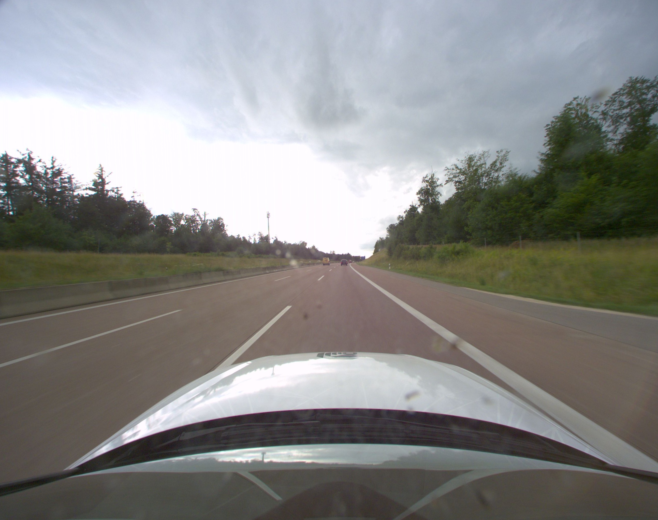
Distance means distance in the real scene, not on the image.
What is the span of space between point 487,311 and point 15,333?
11.7 metres

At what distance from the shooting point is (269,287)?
1442 cm

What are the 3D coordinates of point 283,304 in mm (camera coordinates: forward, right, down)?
(8695, -1571, 1550)

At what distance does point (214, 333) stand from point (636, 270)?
15178mm

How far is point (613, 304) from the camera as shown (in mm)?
7266

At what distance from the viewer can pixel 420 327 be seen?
5.48 m

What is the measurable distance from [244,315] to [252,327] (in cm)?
149

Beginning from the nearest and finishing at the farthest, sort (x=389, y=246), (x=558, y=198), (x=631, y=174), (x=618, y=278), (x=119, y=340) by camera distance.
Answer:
(x=119, y=340) < (x=618, y=278) < (x=631, y=174) < (x=558, y=198) < (x=389, y=246)

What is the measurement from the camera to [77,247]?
58559mm

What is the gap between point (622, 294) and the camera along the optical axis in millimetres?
8725

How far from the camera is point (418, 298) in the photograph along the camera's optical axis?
944cm

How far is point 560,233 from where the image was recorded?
70.7ft

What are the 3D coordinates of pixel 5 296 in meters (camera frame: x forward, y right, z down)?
(7.61, -9.71, 1.08)

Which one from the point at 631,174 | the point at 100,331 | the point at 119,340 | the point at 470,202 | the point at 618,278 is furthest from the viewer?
the point at 470,202

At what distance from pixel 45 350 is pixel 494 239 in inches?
1341

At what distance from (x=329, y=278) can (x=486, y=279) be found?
11133 mm

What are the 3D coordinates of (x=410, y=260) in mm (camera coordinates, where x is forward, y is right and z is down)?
(39264, 13096, 88)

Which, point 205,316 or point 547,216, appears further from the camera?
point 547,216

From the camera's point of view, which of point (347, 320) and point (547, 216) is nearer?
point (347, 320)

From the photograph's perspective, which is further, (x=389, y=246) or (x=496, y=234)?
(x=389, y=246)

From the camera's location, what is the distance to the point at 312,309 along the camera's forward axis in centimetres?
781

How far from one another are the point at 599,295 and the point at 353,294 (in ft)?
30.8

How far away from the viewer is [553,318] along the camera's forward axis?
19.6 feet
